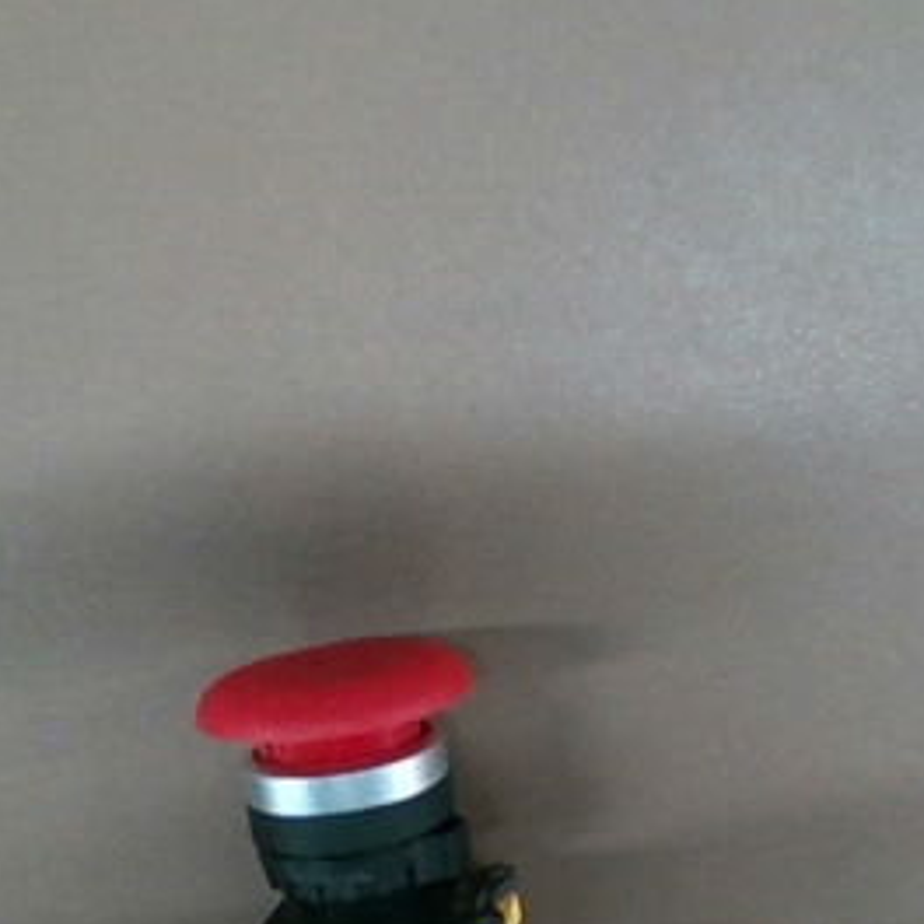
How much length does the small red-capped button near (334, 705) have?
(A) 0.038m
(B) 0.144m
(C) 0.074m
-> (A) 0.038m
